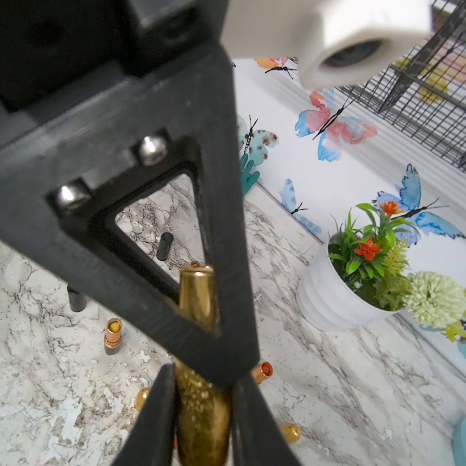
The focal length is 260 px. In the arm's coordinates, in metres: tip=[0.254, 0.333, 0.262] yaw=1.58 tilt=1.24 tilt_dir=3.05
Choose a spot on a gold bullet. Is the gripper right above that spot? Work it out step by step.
Gold bullet: at (204, 413)
Going straight down, the gripper lands at: (198, 380)
Gap right in the image ≈ -0.003 m
Gap up in the image ≈ -0.013 m
Image right, in the arm's axes = (cos(yaw), sin(yaw)) = (cos(1.58), sin(1.58)) = (-0.009, 1.000)
Image up, in the arm's axes = (-sin(yaw), cos(yaw)) = (-1.000, -0.009)
Move = gap right × image right + gap up × image up = -0.003 × (-0.009, 1.000) + (-0.013) × (-1.000, -0.009) = (0.013, -0.003) m
New position = tip + move = (0.254, 0.333) + (0.013, -0.003) = (0.267, 0.330) m
Distance to move = √(0.013² + (-0.003)²) = 0.013 m
Lined up (within 0.02 m)? 0.013 < 0.02, so yes
